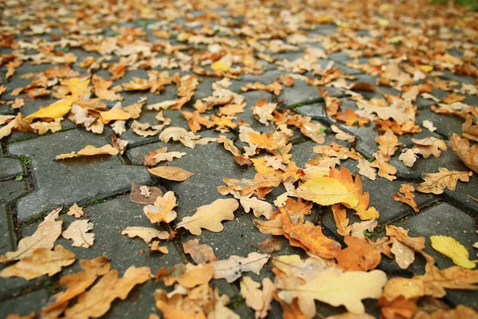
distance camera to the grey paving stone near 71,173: 524 millimeters.
